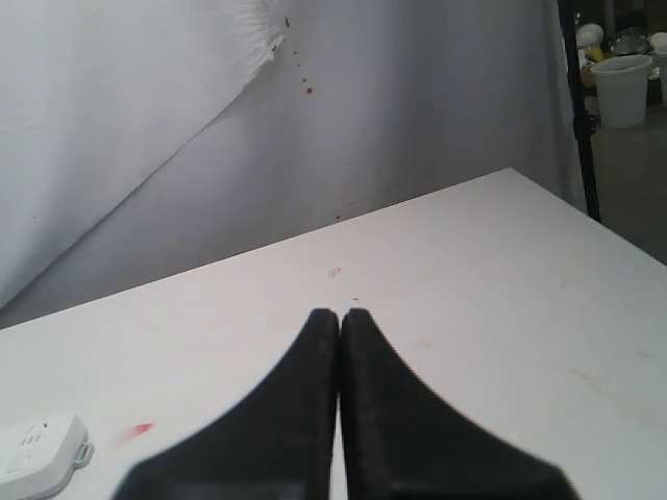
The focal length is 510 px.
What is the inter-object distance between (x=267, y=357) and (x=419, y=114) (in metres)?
0.47

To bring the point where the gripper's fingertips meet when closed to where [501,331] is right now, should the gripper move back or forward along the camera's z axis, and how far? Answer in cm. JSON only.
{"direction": "forward", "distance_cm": 31.6}

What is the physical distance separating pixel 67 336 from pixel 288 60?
1.515 ft

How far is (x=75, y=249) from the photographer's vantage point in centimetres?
76.5

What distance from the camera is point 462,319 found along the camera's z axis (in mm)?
465

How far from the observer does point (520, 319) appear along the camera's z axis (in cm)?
44.5

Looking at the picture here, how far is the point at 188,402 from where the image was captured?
46.0 centimetres

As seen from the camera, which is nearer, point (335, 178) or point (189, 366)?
point (189, 366)

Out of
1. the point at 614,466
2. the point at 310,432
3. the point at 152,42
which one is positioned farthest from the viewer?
the point at 152,42

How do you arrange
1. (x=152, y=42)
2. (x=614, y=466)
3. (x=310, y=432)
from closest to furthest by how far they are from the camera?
(x=310, y=432)
(x=614, y=466)
(x=152, y=42)

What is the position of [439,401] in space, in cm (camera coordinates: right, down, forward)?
(1.6, 2.6, 7.8)

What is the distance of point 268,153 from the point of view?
77.7 cm

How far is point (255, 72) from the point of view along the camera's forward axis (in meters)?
0.73

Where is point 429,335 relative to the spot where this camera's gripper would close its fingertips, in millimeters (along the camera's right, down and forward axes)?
(84, 63, 336)

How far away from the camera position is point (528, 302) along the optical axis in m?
0.46

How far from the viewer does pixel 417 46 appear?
74.7cm

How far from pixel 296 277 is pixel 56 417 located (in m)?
0.28

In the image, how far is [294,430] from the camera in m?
0.07

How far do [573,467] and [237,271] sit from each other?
45.7 centimetres

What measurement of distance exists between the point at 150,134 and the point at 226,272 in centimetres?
22.9

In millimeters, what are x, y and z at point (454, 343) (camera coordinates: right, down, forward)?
(104, 99, 439)

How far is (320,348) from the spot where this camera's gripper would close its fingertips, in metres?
0.03

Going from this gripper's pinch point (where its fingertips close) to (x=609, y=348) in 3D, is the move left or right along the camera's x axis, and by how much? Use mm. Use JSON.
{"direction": "right", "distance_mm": 206}

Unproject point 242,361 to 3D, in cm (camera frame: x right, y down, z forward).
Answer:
(-8.7, 12.9, 49.3)

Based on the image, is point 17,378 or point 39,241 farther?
point 39,241

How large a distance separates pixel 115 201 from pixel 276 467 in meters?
0.77

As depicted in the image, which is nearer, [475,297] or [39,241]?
[475,297]
